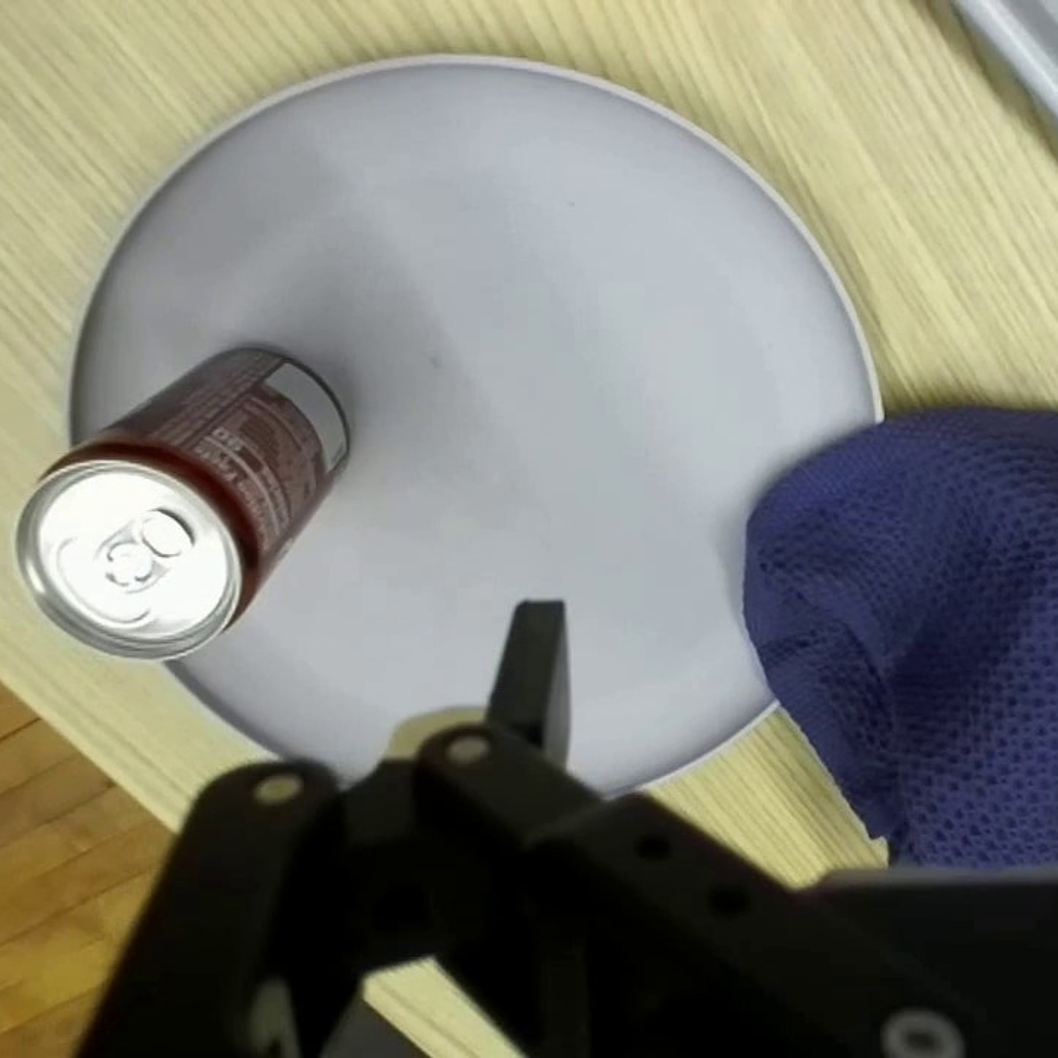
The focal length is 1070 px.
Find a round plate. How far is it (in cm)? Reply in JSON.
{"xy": [465, 225], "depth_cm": 33.3}
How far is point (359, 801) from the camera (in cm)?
11.3
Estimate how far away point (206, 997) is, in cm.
7.9
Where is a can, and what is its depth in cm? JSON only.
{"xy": [171, 509], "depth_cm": 25.6}
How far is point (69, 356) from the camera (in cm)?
32.8
